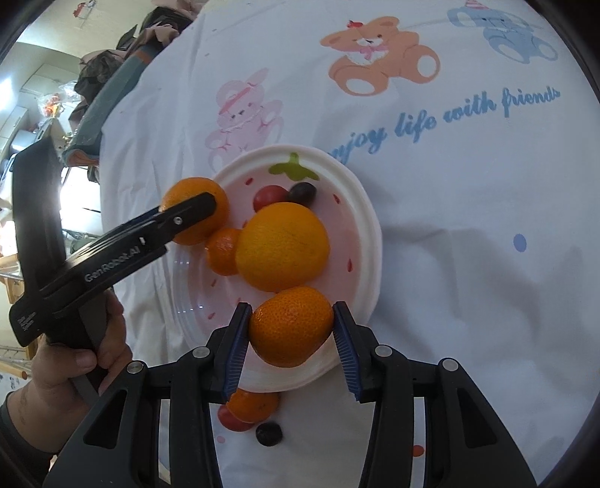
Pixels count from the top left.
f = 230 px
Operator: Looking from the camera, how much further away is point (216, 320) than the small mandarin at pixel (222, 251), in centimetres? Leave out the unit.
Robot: 3.0
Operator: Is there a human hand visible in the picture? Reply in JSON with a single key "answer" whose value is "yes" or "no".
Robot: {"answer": "yes"}
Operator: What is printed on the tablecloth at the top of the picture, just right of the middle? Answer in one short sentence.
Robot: It is a brown cartoon teddy bear.
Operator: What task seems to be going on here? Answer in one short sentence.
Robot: Fruit seems to be getting picked up and moved onto or off a plate with hand-held grippers.
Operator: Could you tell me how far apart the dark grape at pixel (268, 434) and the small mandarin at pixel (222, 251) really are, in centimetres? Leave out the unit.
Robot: 16.1
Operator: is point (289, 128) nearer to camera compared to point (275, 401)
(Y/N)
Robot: N
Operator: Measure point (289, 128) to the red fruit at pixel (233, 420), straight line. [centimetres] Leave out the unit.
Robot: 27.1
